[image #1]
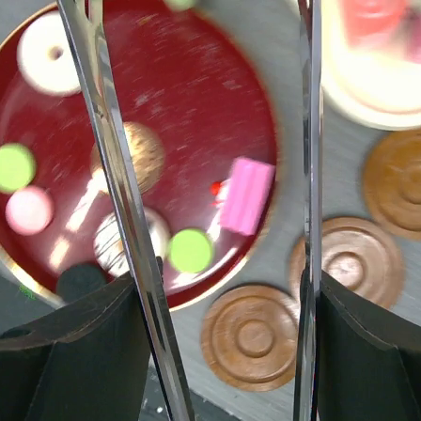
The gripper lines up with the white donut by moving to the left.
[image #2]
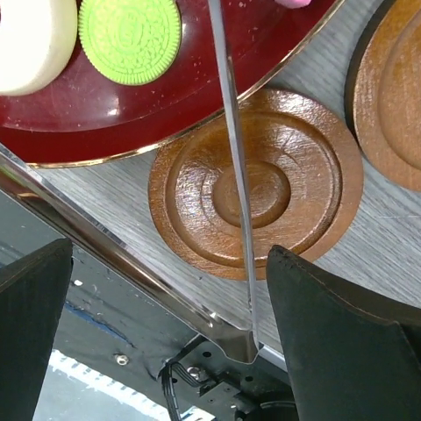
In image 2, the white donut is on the left.
